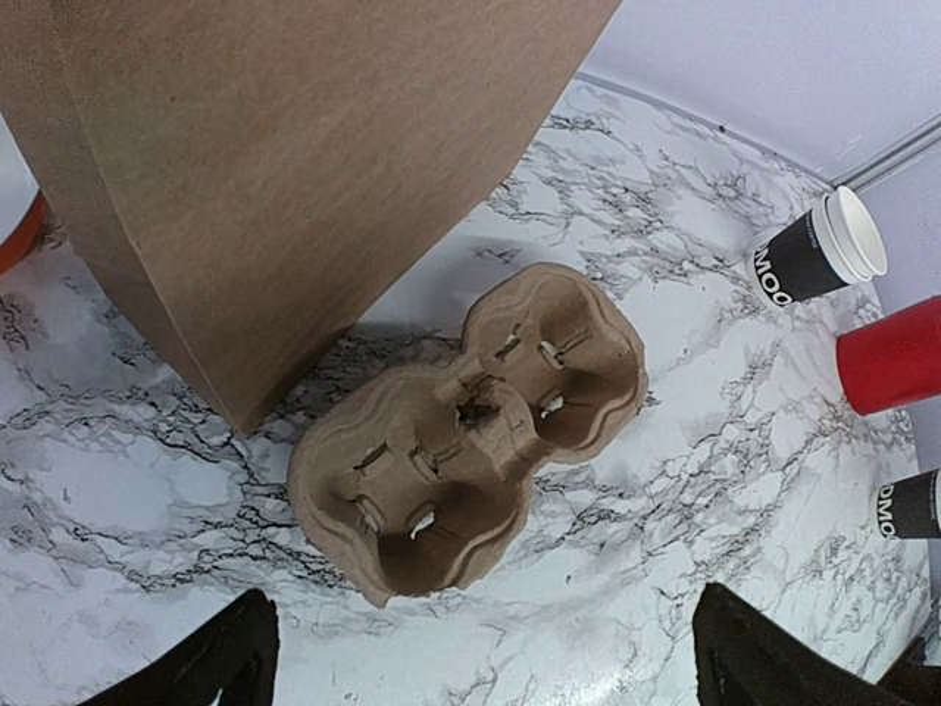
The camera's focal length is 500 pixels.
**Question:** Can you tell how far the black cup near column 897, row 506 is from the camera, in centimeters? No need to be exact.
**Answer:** 40cm

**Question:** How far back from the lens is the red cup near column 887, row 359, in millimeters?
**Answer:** 417mm

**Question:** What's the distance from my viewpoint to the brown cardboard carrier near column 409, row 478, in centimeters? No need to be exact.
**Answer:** 26cm

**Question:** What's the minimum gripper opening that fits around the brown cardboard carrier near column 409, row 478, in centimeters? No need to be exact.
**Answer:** 9cm

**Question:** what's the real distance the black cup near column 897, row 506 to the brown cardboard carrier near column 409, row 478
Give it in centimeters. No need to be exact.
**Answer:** 52cm

